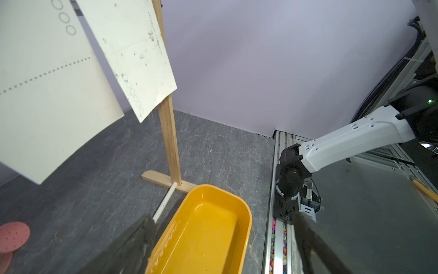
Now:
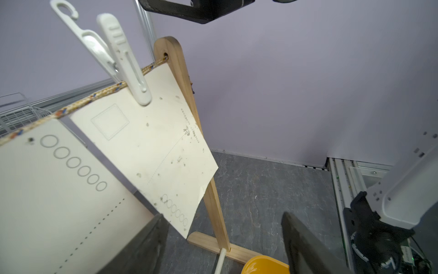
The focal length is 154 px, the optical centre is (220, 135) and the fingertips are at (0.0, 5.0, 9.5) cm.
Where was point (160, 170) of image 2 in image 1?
[124, 52]
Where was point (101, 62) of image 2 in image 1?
out of view
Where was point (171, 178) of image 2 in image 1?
[133, 66]
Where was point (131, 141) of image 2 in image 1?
[102, 11]
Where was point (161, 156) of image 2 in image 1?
[126, 42]
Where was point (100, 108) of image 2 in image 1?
out of view
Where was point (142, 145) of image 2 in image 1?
[110, 19]
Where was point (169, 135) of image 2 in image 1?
[135, 29]
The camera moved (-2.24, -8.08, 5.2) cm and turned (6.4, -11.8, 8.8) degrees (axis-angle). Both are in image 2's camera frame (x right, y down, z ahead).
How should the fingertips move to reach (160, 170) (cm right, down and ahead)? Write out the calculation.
Match in image 1: (124, 52)
Lens distortion: small, but non-square pixels can throw off triangulation
Depth ≈ 14.1 cm
Right of the camera ≈ -5.5 cm
Down from the camera ≈ 3.0 cm
Offset = (right, down, depth) - fingertips = (-5.5, 3.0, 14.1) - (0.0, 5.0, 9.5) = (-5.5, -2.0, 4.6) cm
Between the fingers? no
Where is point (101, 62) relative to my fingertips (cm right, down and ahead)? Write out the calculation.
Match in image 1: out of view, so can't triangulate
Depth ≈ 11.8 cm
Right of the camera ≈ -9.2 cm
Down from the camera ≈ -5.2 cm
Offset = (right, down, depth) - fingertips = (-9.2, -5.2, 11.8) - (0.0, 5.0, 9.5) = (-9.2, -10.2, 2.3) cm
Between the fingers? no
